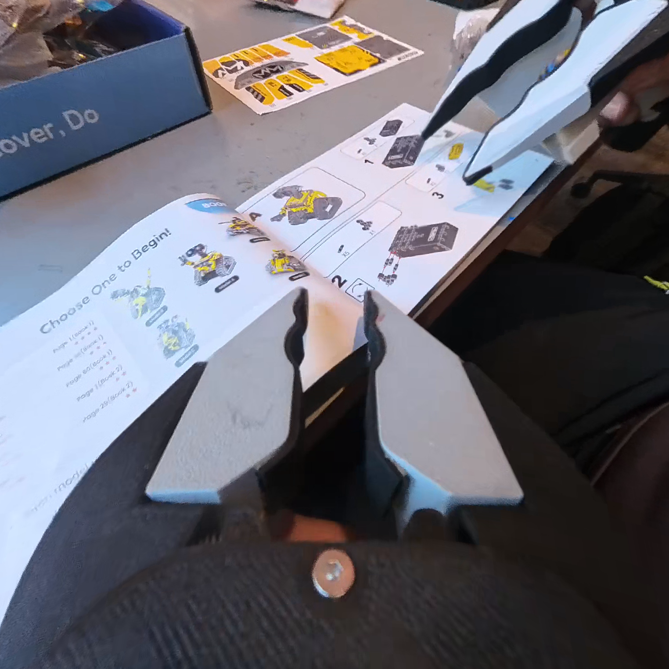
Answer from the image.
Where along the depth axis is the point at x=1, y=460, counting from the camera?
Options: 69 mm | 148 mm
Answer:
148 mm
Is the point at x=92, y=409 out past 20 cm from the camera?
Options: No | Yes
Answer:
No
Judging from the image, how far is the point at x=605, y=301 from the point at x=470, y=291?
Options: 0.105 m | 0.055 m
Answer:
0.105 m
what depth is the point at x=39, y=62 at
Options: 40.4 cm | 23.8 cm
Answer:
23.8 cm
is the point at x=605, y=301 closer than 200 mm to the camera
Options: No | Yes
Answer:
No
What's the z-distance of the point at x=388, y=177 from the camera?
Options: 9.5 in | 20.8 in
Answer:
9.5 in
